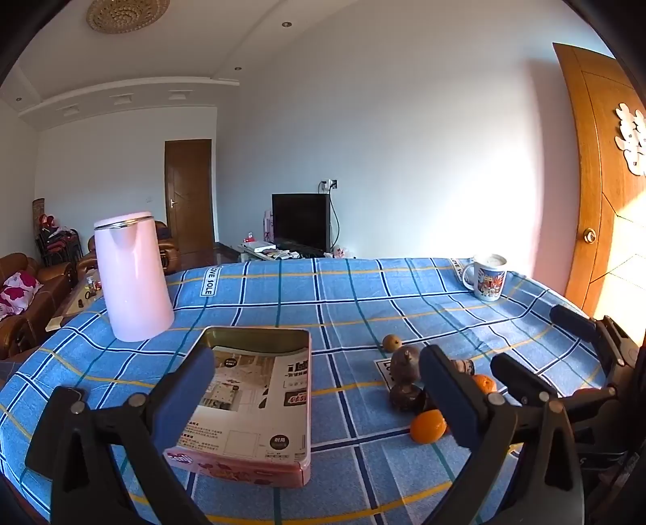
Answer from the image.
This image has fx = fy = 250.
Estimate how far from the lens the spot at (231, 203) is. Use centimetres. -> Approximately 353.3 centimetres
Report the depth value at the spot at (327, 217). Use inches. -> Approximately 67.9 inches
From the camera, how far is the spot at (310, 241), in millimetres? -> Approximately 1936 millimetres
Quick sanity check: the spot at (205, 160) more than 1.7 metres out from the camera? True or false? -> True
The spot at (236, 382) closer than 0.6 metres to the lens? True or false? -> True
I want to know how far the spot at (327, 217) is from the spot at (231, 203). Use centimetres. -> Approximately 238.0 centimetres
